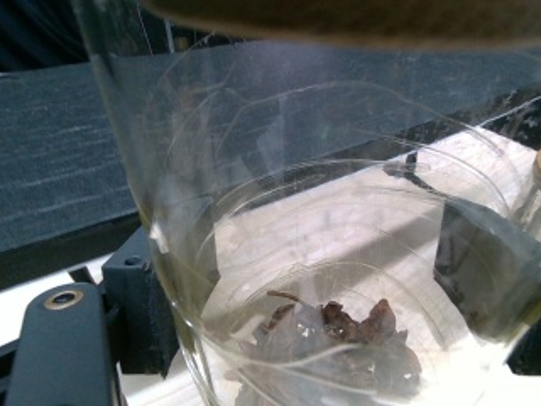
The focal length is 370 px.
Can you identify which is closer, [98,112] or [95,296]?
[95,296]

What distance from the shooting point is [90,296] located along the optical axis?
68 millimetres

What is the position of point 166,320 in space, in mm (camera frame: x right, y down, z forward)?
(-23, 26, 82)

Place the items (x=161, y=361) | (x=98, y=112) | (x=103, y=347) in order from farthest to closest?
(x=98, y=112) → (x=161, y=361) → (x=103, y=347)

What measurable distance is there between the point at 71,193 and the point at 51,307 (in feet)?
0.26

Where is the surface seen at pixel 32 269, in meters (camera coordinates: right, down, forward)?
(-0.073, 0.021, 0.118)

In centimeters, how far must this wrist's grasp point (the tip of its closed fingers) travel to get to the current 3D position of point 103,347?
7.1

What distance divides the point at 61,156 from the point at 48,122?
0.04 meters

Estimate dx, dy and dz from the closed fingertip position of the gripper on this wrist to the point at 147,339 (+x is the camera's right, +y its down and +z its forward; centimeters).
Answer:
(-4.2, 2.0, -3.6)

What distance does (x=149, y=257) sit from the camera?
7.9 cm

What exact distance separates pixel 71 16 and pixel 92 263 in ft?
7.05

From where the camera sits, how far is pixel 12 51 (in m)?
1.77

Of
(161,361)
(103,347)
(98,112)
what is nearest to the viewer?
(103,347)

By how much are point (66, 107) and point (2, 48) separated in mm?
2005

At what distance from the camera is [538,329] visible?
7.1cm

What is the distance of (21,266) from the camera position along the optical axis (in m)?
0.12

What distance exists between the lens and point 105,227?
0.403 ft

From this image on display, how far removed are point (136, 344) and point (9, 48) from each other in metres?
2.17

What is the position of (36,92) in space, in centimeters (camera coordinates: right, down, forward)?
(-13.6, -6.4, 22.1)

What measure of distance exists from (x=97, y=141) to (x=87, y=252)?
0.06 metres

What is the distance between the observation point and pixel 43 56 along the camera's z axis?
72.39 inches

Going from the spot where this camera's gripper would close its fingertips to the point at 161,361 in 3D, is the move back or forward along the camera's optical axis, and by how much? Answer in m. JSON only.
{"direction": "back", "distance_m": 0.034}

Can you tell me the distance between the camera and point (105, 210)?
12.7 centimetres

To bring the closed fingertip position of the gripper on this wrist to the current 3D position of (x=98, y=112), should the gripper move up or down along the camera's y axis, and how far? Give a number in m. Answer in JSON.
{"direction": "up", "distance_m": 0.054}

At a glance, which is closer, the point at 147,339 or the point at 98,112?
the point at 147,339

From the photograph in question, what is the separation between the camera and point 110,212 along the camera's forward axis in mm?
125
